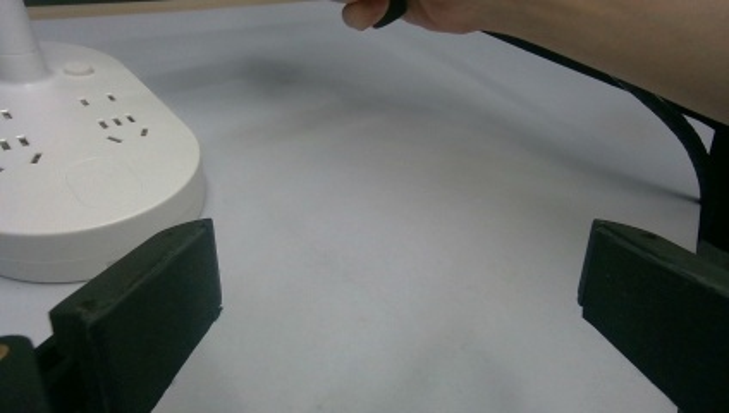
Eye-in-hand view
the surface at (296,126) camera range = 10.9in.
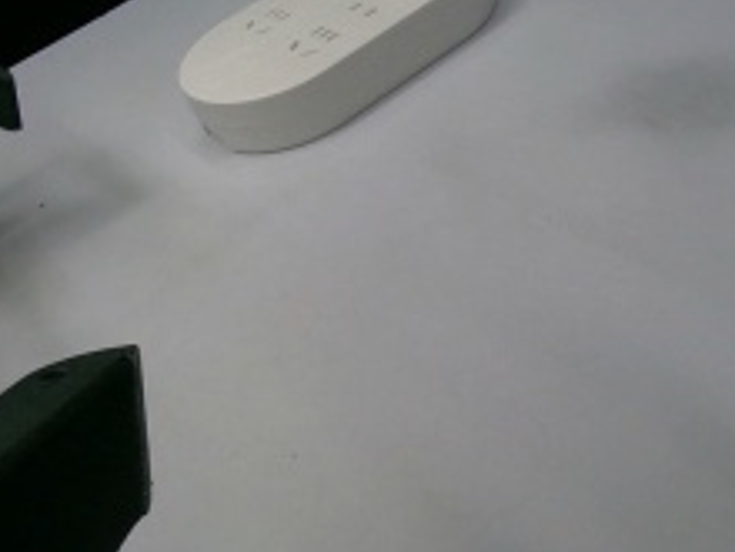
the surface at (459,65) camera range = 14.3in.
